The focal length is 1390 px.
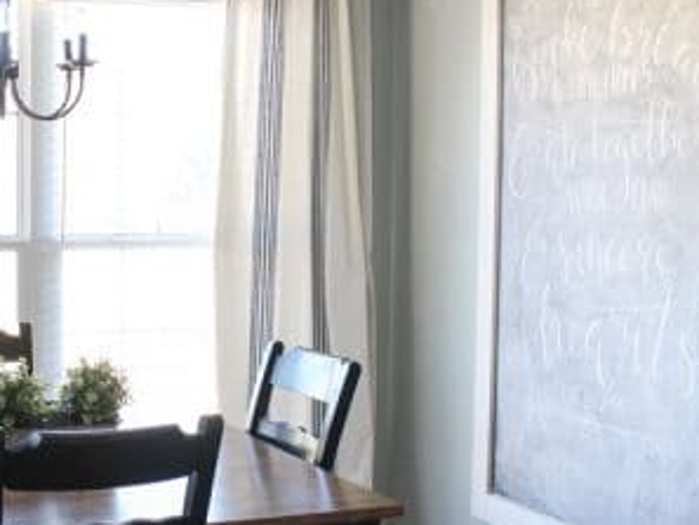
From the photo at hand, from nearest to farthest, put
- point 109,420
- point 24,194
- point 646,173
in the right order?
point 109,420, point 646,173, point 24,194

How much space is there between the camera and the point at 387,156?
503 cm

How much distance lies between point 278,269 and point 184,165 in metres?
0.48

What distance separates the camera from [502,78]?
4429mm

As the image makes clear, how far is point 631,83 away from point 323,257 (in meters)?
1.35

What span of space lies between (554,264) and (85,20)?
172cm

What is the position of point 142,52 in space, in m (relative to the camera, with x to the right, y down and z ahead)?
(-0.70, -0.71, 4.67)

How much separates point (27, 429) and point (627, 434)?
169cm

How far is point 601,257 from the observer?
13.1 ft

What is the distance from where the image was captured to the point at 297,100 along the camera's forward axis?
476 centimetres

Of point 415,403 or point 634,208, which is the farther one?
point 415,403

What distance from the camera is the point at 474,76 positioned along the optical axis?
4.59 meters

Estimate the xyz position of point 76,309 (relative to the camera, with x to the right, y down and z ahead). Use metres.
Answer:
(-0.92, 0.16, 4.66)

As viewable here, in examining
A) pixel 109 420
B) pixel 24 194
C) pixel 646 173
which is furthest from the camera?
pixel 24 194

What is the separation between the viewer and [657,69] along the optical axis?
3.78 meters

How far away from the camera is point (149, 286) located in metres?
4.76

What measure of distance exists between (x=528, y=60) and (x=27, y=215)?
1.68 metres

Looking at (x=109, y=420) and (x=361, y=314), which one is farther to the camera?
(x=361, y=314)

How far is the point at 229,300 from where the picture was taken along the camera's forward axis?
4.73 metres

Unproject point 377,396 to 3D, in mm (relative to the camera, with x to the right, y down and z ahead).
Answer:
(99, 485, 5070)

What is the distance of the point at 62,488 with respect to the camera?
236 cm

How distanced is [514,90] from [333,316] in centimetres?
101
